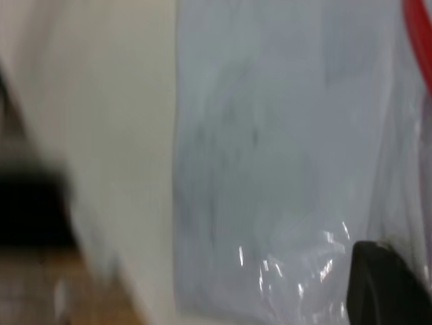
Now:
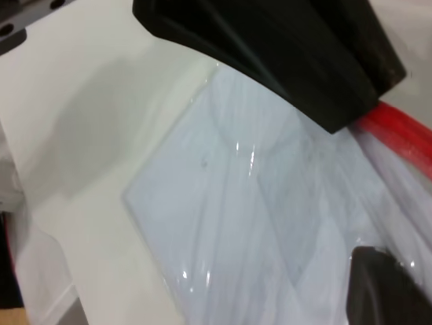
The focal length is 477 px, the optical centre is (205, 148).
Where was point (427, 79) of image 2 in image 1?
out of view
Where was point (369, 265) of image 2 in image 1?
on the gripper
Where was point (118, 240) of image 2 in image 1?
[115, 106]
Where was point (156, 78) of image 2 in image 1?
out of view
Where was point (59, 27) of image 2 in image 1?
out of view
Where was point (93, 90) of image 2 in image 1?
out of view
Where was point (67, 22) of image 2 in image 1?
out of view
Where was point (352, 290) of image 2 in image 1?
on the gripper
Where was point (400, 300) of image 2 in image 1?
on the gripper
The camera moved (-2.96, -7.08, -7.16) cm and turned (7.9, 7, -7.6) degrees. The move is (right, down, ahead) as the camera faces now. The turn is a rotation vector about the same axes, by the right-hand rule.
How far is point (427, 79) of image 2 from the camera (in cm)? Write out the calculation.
Same point in image 1: out of view, so can't triangulate
Depth by eye ≈ 25.7 cm
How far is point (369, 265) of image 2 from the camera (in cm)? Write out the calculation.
Same point in image 1: it moves with the camera, so can't triangulate
Depth by eye ≈ 11.1 cm
